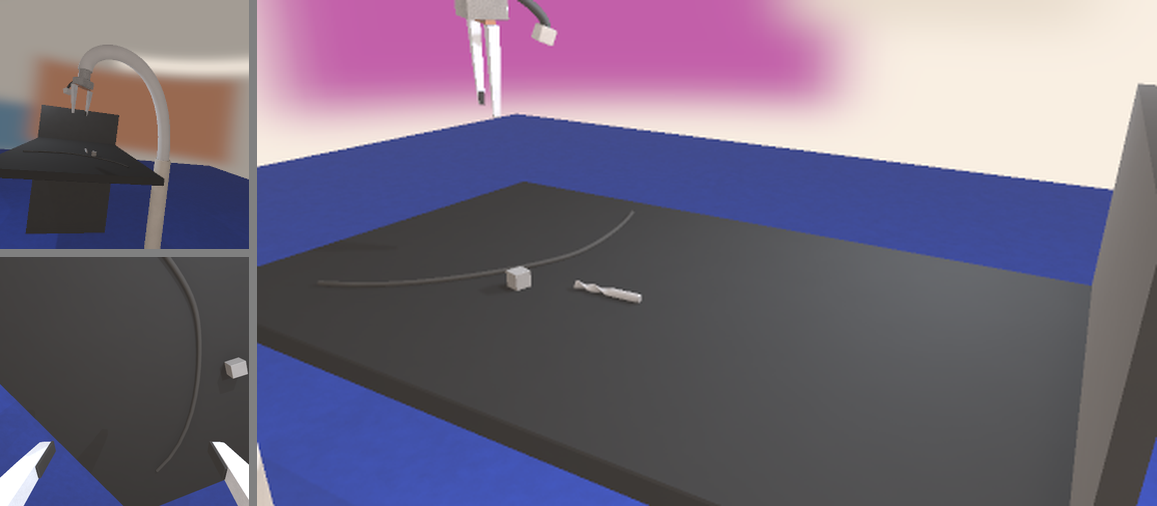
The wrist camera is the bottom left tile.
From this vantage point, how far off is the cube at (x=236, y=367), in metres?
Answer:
about 0.283 m
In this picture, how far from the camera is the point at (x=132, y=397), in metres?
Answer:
about 0.342 m
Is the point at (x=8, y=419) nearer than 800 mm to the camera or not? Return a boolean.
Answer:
false
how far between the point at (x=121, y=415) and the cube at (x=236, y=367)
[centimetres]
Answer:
about 21.9 cm
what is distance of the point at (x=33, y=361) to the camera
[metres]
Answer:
about 0.328 m
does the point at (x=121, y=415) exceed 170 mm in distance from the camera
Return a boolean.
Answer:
true
